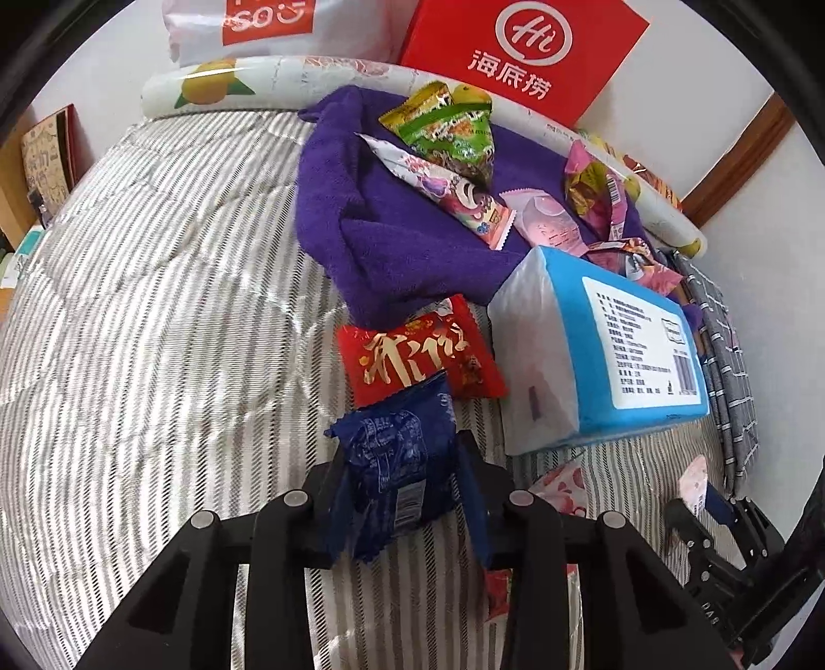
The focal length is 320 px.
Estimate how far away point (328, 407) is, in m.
0.133
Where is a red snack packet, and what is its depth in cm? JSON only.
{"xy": [417, 355], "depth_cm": 13.0}
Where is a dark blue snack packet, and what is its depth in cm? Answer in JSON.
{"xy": [395, 463], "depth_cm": 9.8}
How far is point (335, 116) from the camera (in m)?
0.167
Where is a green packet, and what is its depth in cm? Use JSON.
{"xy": [449, 133], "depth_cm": 16.7}
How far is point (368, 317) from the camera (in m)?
0.136
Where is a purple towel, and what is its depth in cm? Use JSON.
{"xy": [393, 231], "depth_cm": 13.1}
